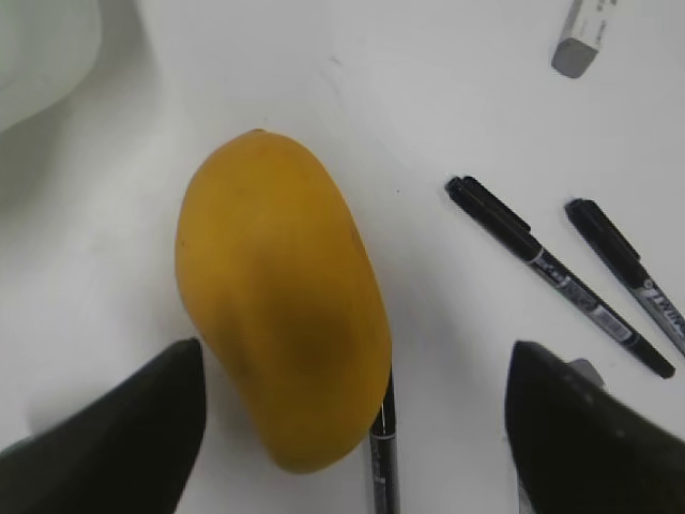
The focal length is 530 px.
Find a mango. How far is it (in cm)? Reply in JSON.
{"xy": [279, 288], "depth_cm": 15.3}
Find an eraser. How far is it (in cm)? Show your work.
Position in the image: (579, 47)
Edge pixels: (564, 28), (601, 42)
Apparent size = √((601 − 564)² + (42 − 28)²) = 40 px
True size ≈ 1.8 cm
Depth = focal length × true size ÷ apparent size = 530 × 1.8 ÷ 40 = 23.9 cm
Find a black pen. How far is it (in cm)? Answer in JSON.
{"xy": [469, 195], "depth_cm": 22.3}
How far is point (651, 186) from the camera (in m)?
0.248
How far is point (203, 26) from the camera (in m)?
0.208
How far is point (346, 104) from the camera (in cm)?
21.9
